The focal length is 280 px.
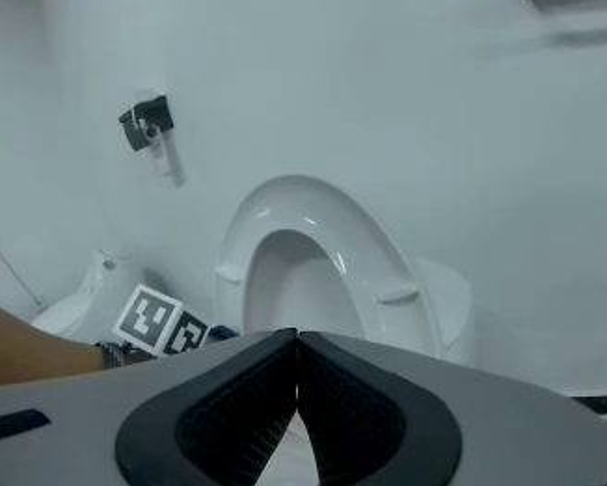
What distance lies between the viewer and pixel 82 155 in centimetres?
132.1

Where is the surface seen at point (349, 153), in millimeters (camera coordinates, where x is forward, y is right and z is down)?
(566, 97, -187)

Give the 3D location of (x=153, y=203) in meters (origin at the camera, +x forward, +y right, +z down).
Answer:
(1.086, -0.628, -0.149)

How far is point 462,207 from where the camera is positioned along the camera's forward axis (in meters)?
0.503

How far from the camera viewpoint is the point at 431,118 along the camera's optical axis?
45.0cm

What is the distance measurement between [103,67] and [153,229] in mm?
739

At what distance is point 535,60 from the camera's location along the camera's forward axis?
31.4cm

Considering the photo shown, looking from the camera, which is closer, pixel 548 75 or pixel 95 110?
pixel 548 75

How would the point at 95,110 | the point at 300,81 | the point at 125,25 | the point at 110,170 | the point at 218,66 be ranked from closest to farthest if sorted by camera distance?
the point at 300,81
the point at 218,66
the point at 125,25
the point at 95,110
the point at 110,170

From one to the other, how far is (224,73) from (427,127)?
1.673ft

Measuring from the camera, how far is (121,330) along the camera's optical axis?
0.931 feet

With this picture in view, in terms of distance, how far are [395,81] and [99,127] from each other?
4.328ft

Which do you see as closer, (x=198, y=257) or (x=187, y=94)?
(x=187, y=94)

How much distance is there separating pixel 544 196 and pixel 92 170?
1884mm

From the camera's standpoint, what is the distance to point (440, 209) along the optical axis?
0.529 meters

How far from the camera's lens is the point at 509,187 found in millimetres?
439

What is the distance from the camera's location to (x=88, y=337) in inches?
38.10

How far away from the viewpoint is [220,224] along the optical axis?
2.975 feet

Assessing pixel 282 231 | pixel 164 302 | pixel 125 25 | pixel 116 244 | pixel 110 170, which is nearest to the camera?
pixel 164 302

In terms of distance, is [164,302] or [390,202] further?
[390,202]

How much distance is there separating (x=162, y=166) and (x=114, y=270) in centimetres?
54.3

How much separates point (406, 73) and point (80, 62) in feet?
4.775

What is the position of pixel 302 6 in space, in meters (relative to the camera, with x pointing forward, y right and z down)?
(0.444, -0.001, -0.472)
